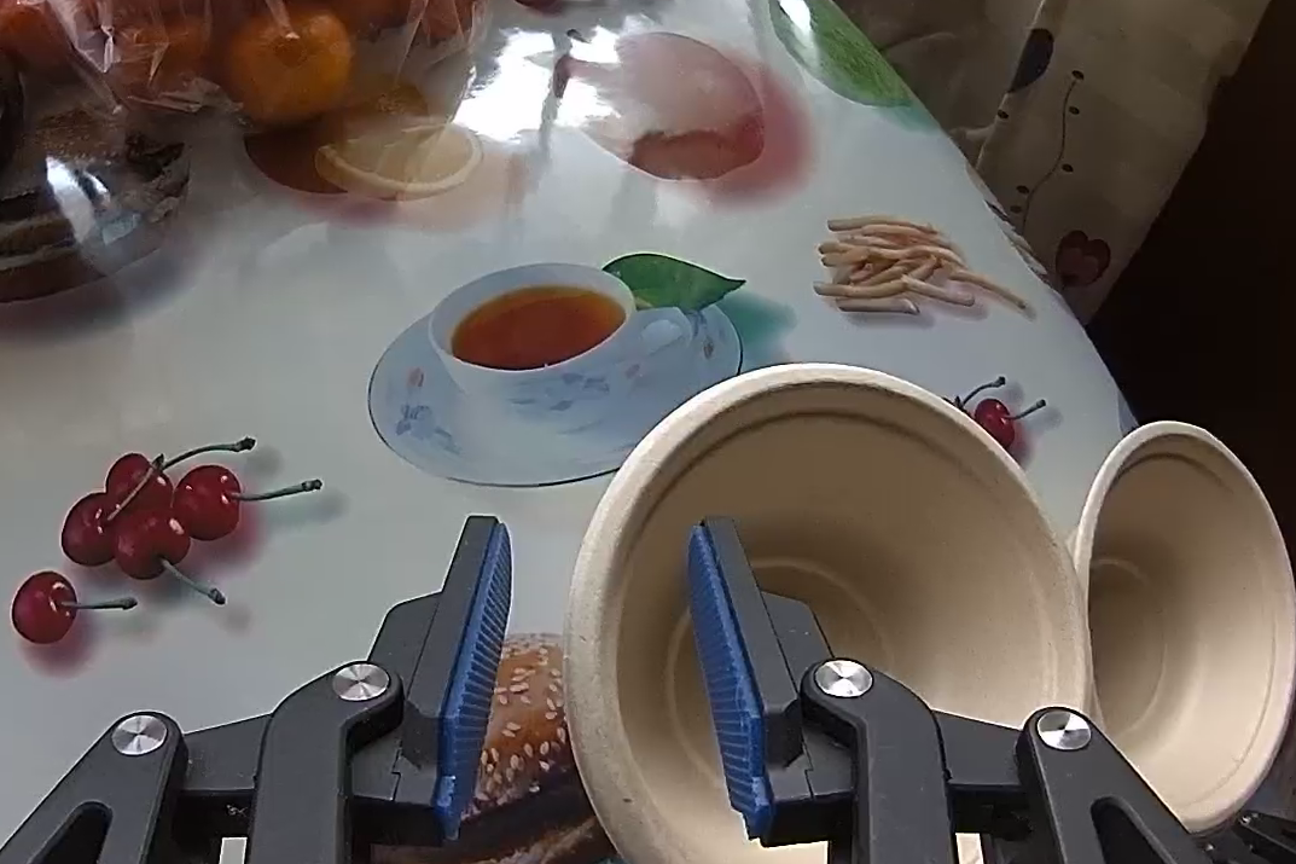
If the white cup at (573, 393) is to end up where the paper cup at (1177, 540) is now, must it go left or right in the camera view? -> right
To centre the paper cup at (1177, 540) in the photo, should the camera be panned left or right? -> right
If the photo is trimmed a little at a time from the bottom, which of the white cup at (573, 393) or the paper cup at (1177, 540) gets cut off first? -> the paper cup
